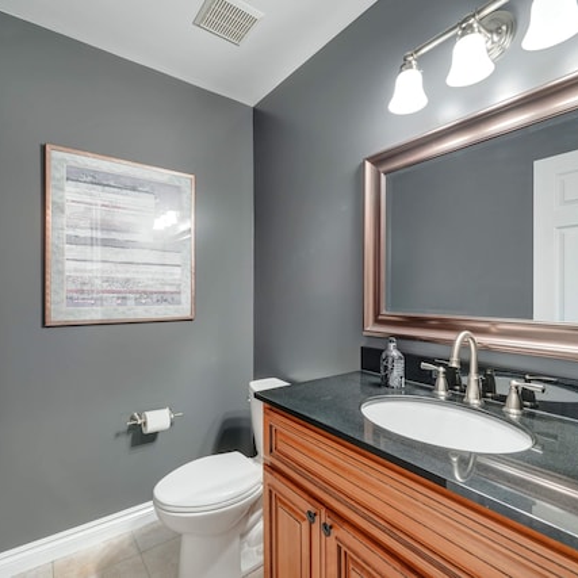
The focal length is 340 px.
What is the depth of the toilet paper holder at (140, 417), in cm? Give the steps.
Opposite edges: (129, 417), (183, 414)
Real size ≈ 28.0 cm
Size in the image = √((183 − 129)² + (417 − 414)²) = 54 px
Depth = focal length × real size ÷ size in the image = 340 × 28.0 ÷ 54 = 176.3 cm
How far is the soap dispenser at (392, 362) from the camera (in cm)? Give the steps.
Opposite edges: (392, 337), (392, 388)
Real size ≈ 18.9 cm
Size in the image = 388 − 337 = 51 px
Depth = focal length × real size ÷ size in the image = 340 × 18.9 ÷ 51 = 126.0 cm
